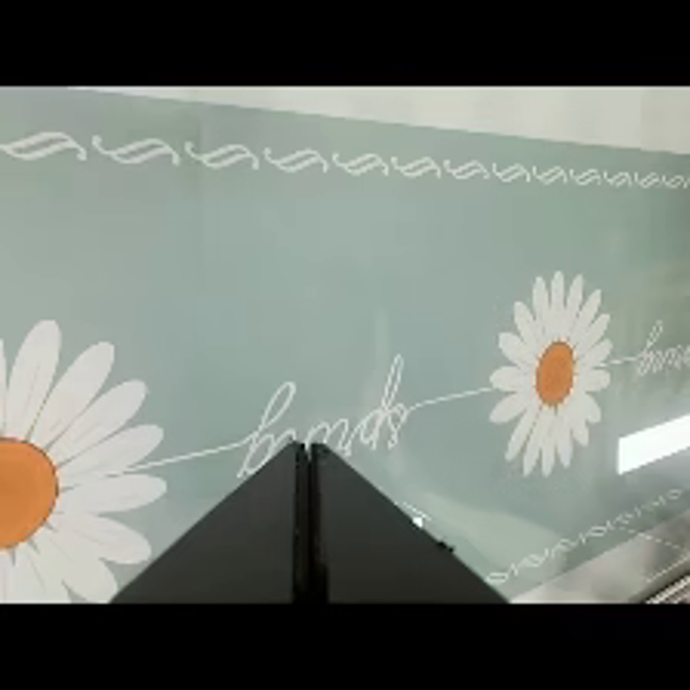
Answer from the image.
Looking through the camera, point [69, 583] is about 26.1 cm away.
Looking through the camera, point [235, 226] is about 28.6 cm away.
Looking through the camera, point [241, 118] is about 28.3 cm away.
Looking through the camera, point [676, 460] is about 53.8 cm away.
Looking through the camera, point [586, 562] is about 47.9 cm away.
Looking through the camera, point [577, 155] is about 41.9 cm away.
